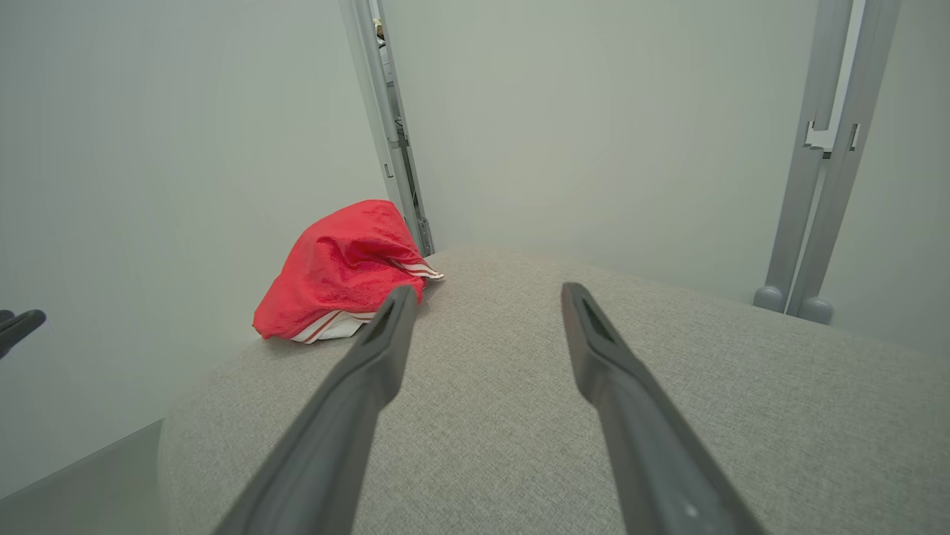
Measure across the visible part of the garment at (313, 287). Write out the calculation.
Real span: about 20.5 cm
Edges: (254, 317), (412, 240)
Span in pixels = sqrt((412 - 254)^2 + (317 - 240)^2) = 176 px
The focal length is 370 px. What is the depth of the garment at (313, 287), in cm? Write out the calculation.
Distance from the camera = focal length * real span / span in pixels = 370 * 20.5 / 176 = 43.1 cm
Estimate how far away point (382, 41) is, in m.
1.100
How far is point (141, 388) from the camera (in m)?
0.725
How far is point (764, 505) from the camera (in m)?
0.195
